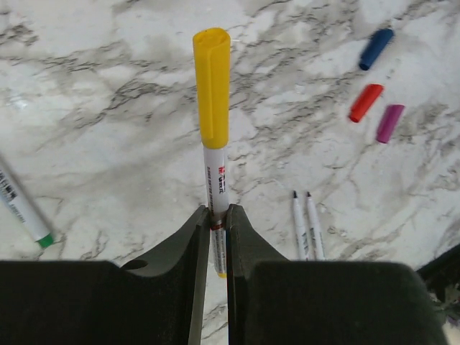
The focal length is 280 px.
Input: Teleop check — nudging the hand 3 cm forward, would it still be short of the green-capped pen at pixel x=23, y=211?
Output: no
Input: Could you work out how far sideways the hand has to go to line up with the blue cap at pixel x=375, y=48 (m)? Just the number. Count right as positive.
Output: 0.140
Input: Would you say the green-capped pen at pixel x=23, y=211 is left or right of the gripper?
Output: left
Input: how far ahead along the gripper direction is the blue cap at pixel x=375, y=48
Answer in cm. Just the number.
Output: 17.1
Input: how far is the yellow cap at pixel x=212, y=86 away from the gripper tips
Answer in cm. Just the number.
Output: 7.3
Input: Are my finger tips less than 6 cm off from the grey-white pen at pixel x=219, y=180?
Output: yes
